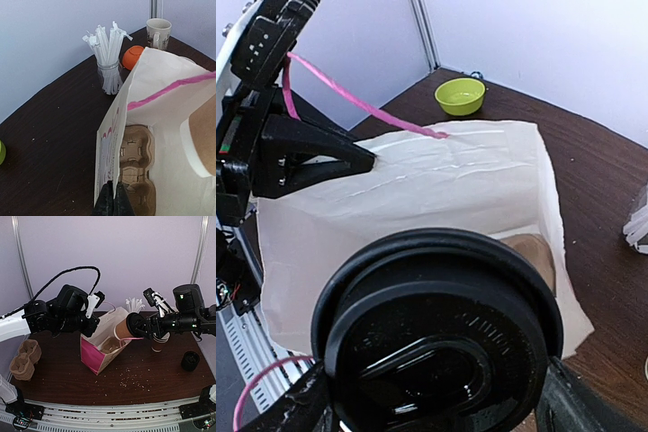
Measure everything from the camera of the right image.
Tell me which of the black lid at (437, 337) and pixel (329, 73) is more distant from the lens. Pixel (329, 73)
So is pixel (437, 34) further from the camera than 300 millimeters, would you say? Yes
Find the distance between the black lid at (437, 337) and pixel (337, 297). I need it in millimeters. 36 millimeters
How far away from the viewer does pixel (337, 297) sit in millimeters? 95 millimeters
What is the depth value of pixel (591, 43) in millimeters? 470 millimeters
